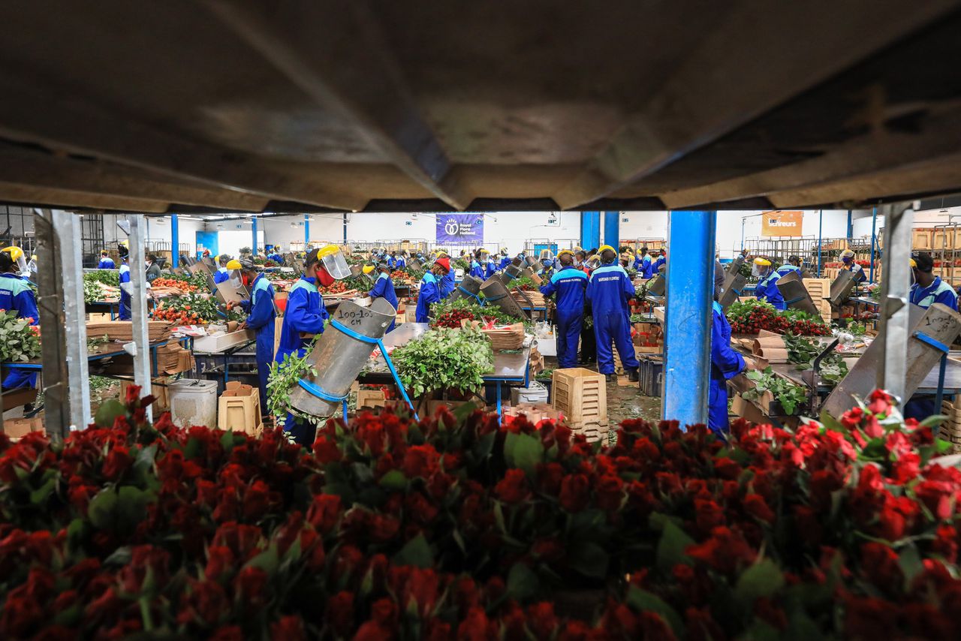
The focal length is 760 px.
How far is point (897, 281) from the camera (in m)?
2.682
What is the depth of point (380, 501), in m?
2.202
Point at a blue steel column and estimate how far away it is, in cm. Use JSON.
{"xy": [689, 315], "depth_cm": 428.3}
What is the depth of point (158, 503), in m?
2.174
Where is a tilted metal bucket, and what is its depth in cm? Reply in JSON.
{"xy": [342, 355], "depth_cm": 386.9}
